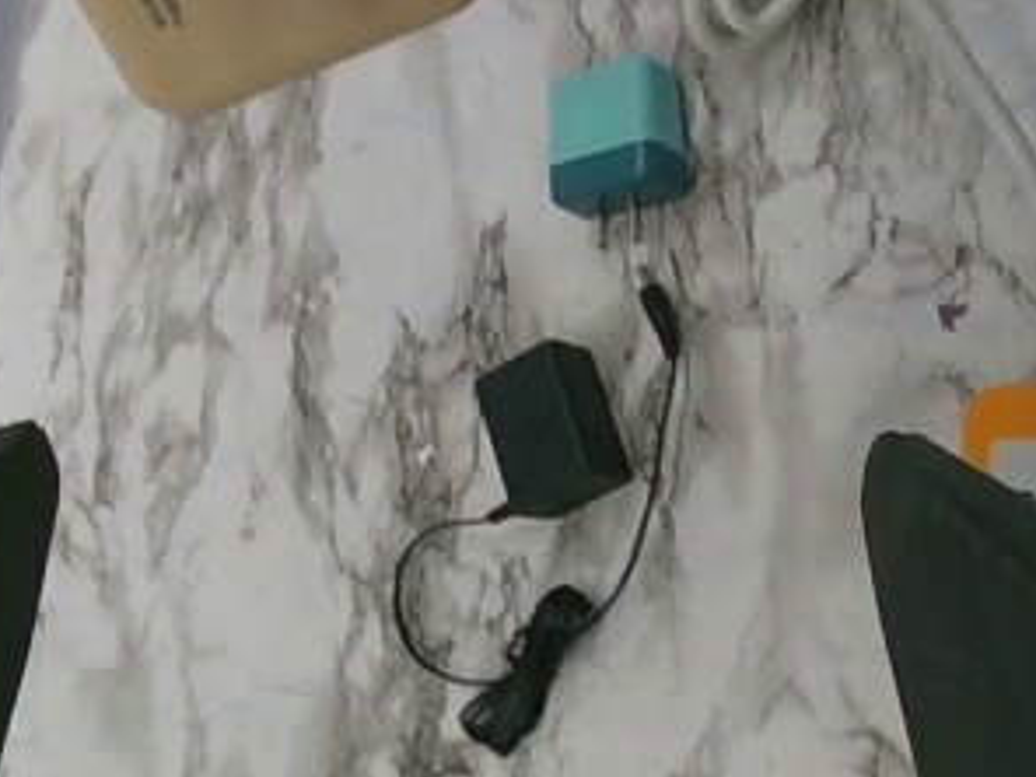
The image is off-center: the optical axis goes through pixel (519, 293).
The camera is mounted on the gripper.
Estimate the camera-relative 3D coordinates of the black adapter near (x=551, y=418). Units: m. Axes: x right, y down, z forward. (0.010, 0.040, 0.440)
